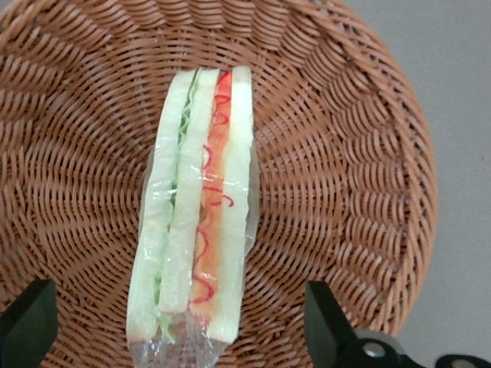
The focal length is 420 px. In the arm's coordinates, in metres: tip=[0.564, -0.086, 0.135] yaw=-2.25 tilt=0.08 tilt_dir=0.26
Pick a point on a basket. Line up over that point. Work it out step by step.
Basket: pixel (49, 113)
Where the gripper would land: (187, 273)
Gap right in the image ≈ -0.104 m
Gap up in the image ≈ 0.064 m
Image right, in the arm's axes = (cos(yaw), sin(yaw)) = (cos(-2.25), sin(-2.25)) = (-0.628, -0.778)
Image up, in the arm's axes = (-sin(yaw), cos(yaw)) = (0.778, -0.628)
Move = gap right × image right + gap up × image up = -0.104 × (-0.628, -0.778) + 0.064 × (0.778, -0.628) = (0.115, 0.041) m
New position = tip + move = (0.564, -0.086) + (0.115, 0.041) = (0.679, -0.045) m
Length of the move = √(0.115² + 0.041²) = 0.122 m
Lined up to begin with (within 0.02 m)? 0.122 ≥ 0.02, so no
